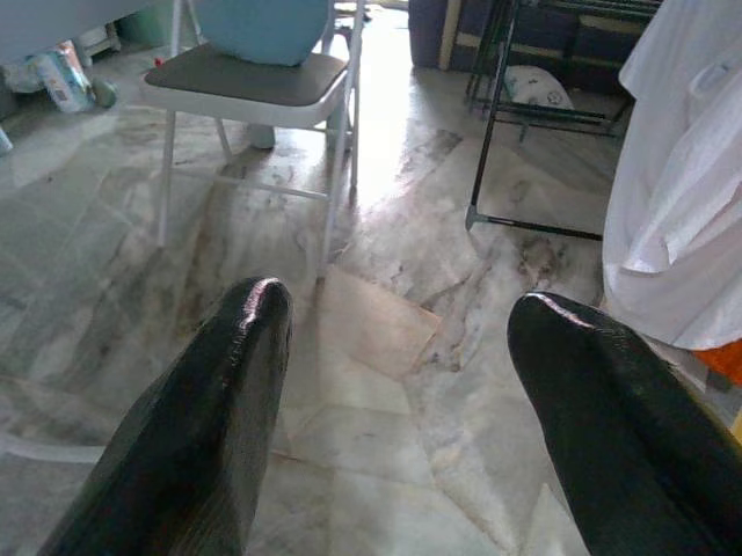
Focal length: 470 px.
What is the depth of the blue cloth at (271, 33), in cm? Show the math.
Actual size ≈ 24.3 cm
Edges: (203, 33), (321, 33)
Size in the image = 321 − 203 = 118 px
Depth = focal length × actual size ÷ size in the image = 470 × 24.3 ÷ 118 = 96.8 cm
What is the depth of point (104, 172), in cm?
130.0
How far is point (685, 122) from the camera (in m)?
0.731
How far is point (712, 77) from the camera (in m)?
0.700
